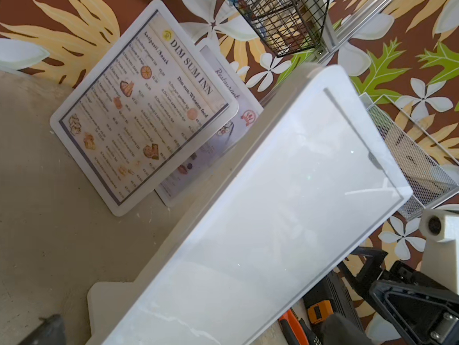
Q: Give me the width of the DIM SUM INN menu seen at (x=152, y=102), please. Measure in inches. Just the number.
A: 8.5
